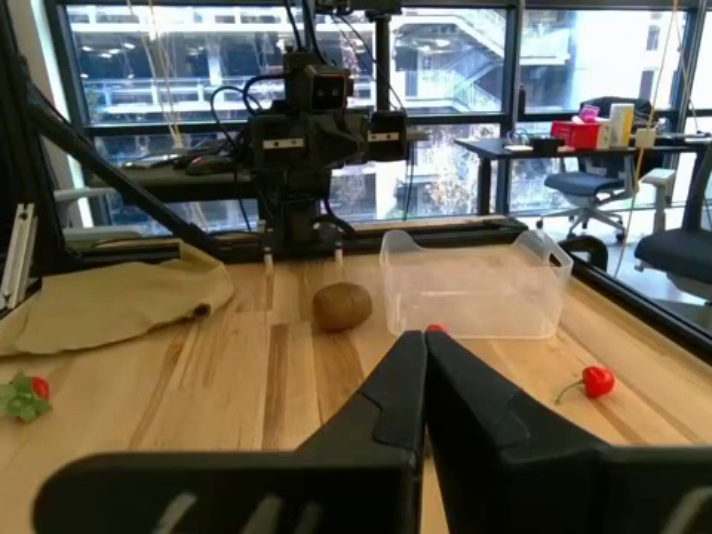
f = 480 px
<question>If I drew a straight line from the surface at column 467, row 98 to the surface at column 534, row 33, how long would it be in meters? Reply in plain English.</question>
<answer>roughly 0.63 meters</answer>
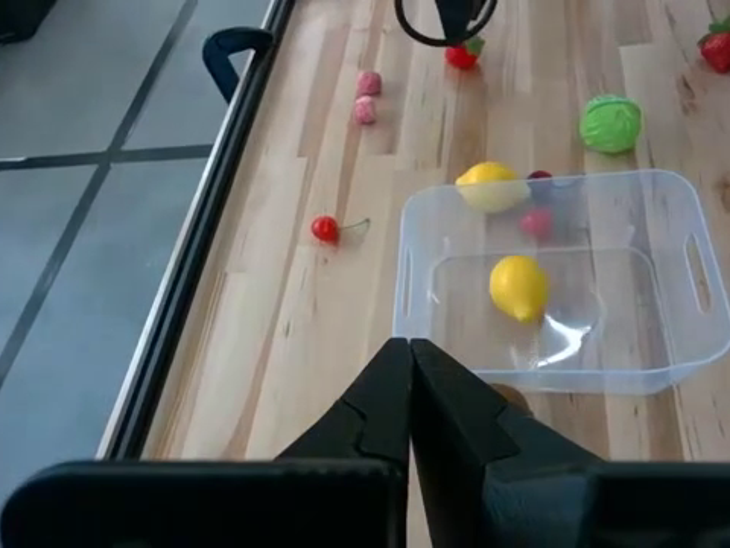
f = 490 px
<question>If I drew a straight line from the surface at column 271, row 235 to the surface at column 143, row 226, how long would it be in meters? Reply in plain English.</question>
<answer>roughly 1.46 meters</answer>
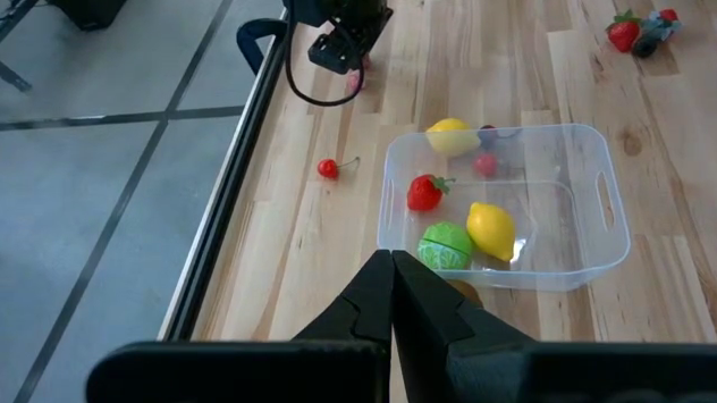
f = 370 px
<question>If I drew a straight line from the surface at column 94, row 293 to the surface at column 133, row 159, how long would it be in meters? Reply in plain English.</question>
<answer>roughly 0.71 meters</answer>
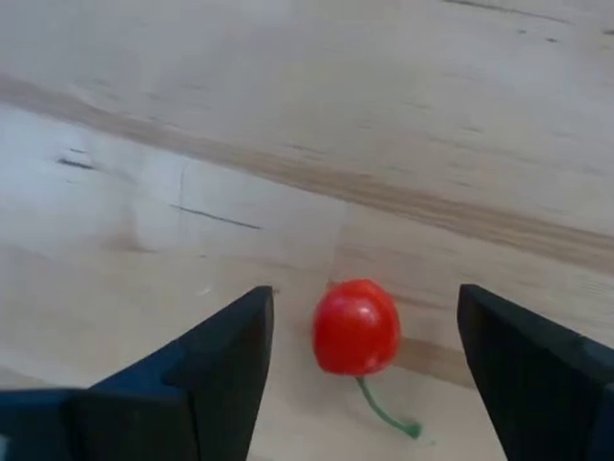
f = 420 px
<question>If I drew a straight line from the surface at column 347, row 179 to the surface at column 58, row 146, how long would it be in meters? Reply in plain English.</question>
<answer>roughly 0.09 meters</answer>
